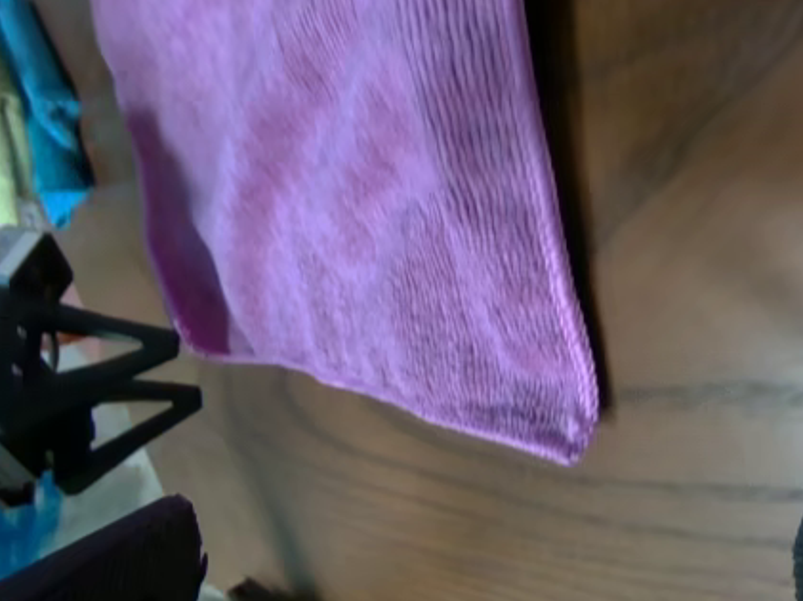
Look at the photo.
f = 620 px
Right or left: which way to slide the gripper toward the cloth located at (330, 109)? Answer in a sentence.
To bring the tool in line with the cloth located at (330, 109), nudge it left.
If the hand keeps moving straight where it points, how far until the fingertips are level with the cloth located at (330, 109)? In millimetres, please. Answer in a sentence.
The forward distance from the fingertips along the approach axis to the cloth located at (330, 109) is 110 mm.
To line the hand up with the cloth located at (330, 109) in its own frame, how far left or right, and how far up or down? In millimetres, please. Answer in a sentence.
To line the gripper up with the cloth located at (330, 109) in its own frame, it should move 46 mm to the left and 53 mm up.
